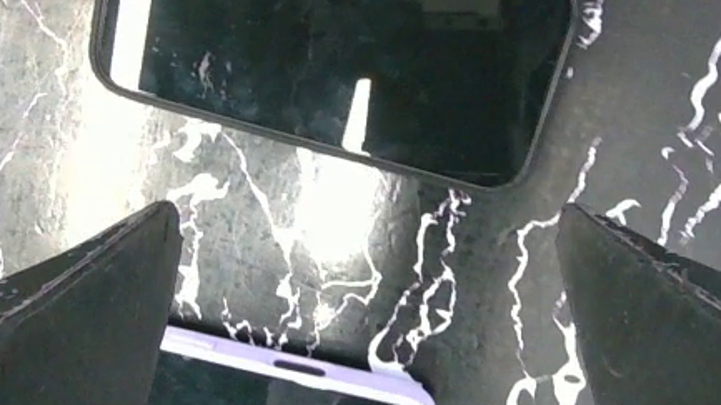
Input: How far from the camera would you say the bare black phone is?
a. 0.208 m
b. 0.129 m
Output: a
Input: How much left-right adjustment before the fingers are lined up with the bare black phone (m)?
Output: left 0.010 m
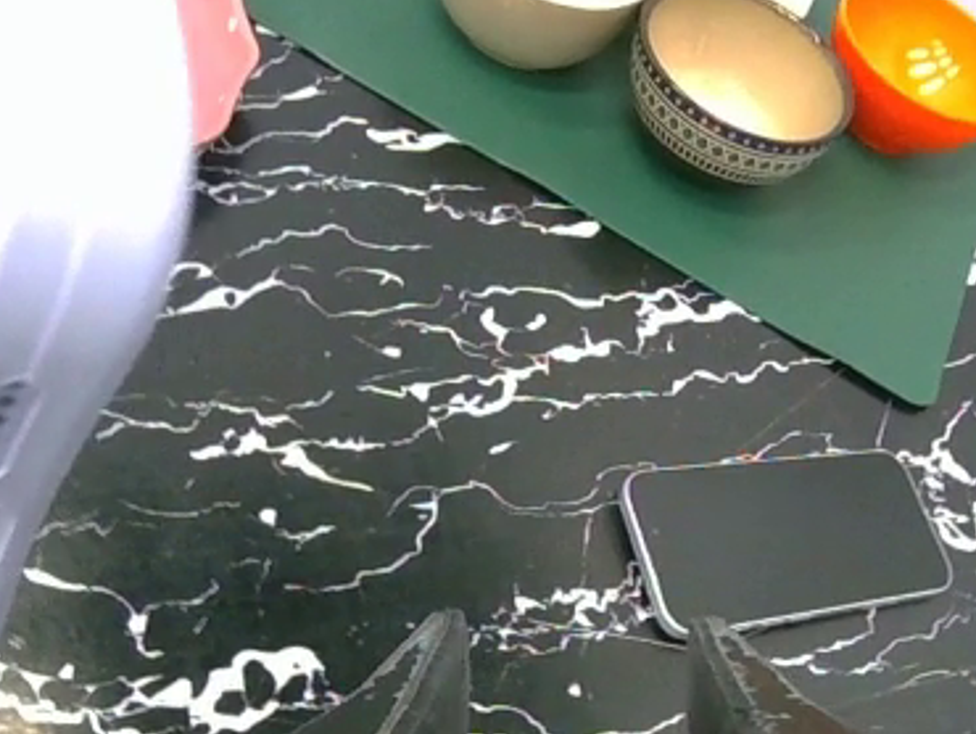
Input: How far from the camera would you say the bare dark phone is?
a. 0.673 m
b. 0.431 m
c. 0.276 m
Output: b
Input: How much left-right adjustment before the fingers are lined up with the bare dark phone?
a. left 0.085 m
b. right 0.085 m
Output: b
